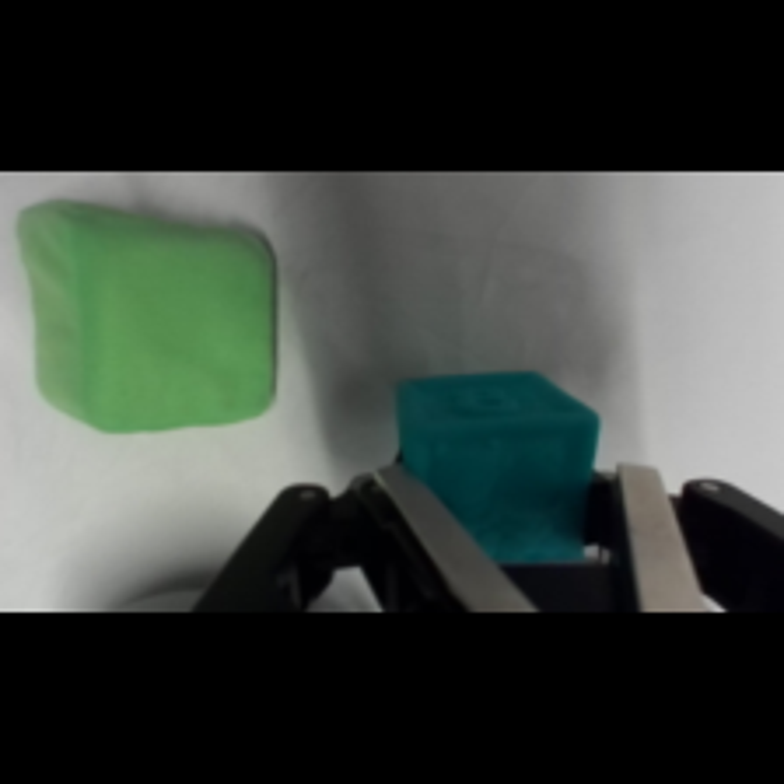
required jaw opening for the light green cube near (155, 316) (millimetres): 88
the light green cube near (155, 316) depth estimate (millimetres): 142
